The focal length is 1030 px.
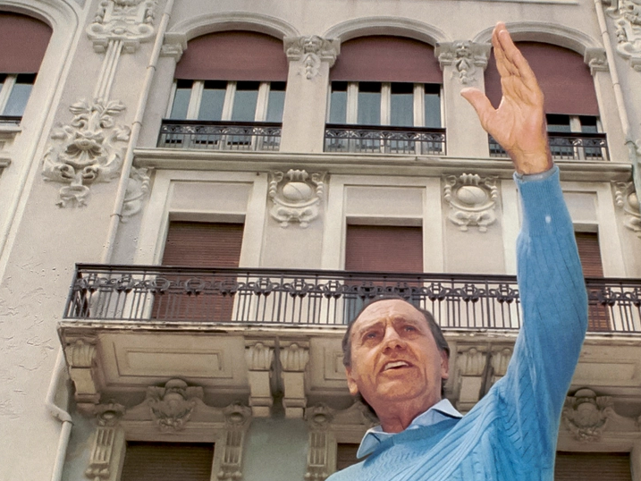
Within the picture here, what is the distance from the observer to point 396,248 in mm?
12306

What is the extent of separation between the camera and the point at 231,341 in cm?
1019

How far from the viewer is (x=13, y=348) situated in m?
11.0

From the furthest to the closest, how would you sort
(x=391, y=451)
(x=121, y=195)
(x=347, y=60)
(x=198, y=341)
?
1. (x=347, y=60)
2. (x=121, y=195)
3. (x=198, y=341)
4. (x=391, y=451)

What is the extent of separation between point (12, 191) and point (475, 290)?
5.77 metres

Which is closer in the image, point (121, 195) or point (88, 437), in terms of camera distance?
point (88, 437)

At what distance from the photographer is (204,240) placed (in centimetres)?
1247

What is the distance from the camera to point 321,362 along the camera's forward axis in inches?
402

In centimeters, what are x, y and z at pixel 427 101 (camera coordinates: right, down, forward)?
(151, -196, 1438)

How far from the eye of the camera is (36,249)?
471 inches

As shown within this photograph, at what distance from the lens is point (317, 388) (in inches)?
409

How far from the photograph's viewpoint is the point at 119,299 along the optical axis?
11077 millimetres

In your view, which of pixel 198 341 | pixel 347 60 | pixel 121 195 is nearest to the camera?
pixel 198 341

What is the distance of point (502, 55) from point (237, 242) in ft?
30.1

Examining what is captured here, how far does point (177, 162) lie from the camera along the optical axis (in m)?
13.0

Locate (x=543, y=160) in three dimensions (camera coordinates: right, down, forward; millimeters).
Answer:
(694, -250, 3157)

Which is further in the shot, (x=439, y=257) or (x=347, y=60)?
(x=347, y=60)

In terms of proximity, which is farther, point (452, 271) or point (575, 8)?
point (575, 8)

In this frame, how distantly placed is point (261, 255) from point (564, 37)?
6.09 metres

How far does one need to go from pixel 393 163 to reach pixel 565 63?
12.1 ft

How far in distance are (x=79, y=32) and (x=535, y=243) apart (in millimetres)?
12817

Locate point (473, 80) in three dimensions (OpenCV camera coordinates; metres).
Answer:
(2.14, -2.26, 14.28)

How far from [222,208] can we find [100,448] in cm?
348
